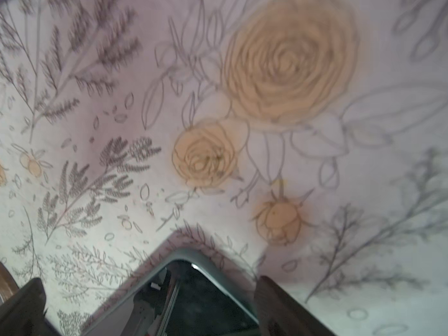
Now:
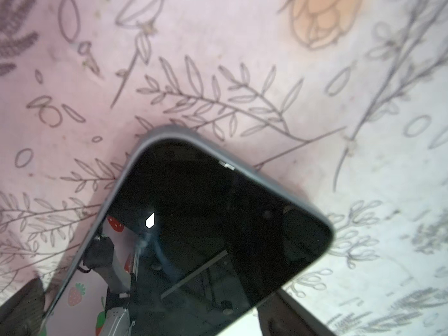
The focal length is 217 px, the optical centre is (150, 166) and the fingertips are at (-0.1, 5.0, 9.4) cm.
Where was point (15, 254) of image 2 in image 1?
[90, 279]
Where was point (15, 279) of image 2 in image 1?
[85, 292]
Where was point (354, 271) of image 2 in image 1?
out of view
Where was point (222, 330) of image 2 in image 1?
out of view
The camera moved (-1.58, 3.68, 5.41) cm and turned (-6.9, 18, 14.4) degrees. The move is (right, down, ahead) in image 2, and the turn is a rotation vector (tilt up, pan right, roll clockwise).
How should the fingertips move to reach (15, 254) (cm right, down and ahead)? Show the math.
Match in image 1: (90, 279)
Lens distortion: small, but non-square pixels can throw off triangulation
Estimated depth ≈ 8.7 cm
Right of the camera ≈ -5.4 cm
Down from the camera ≈ 3.3 cm
From the fingertips = (right, down, depth) − fingertips = (-5.4, 3.3, 8.7) − (-0.1, 5.0, 9.4) = (-5.3, -1.7, -0.7) cm
Would the fingertips close on that exact spot? no
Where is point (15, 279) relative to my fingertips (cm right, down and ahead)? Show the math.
Match in image 1: (85, 292)
Lens distortion: small, but non-square pixels can throw off triangulation
Estimated depth ≈ 9.4 cm
Right of the camera ≈ -5.9 cm
Down from the camera ≈ 4.6 cm
From the fingertips = (right, down, depth) − fingertips = (-5.9, 4.6, 9.4) − (-0.1, 5.0, 9.4) = (-5.8, -0.4, 0.0) cm
Would the fingertips close on that exact spot? no
